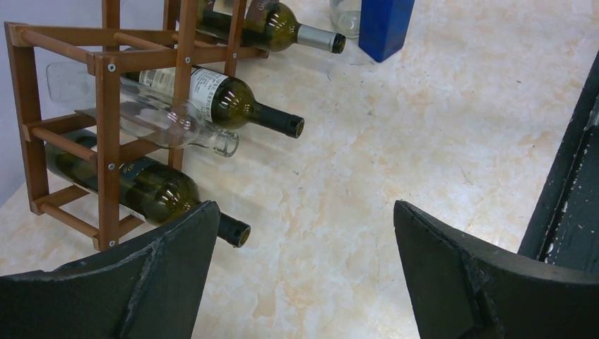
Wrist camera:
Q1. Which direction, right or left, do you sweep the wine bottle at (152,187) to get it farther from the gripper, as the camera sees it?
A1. left

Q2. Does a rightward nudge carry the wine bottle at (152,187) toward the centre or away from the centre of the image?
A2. toward the centre

